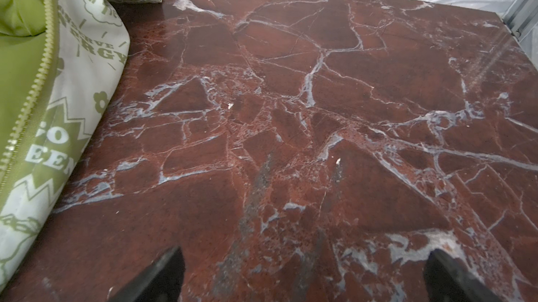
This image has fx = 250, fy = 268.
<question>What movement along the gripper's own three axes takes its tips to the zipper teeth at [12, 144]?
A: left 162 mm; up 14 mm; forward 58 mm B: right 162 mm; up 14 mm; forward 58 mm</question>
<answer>A</answer>
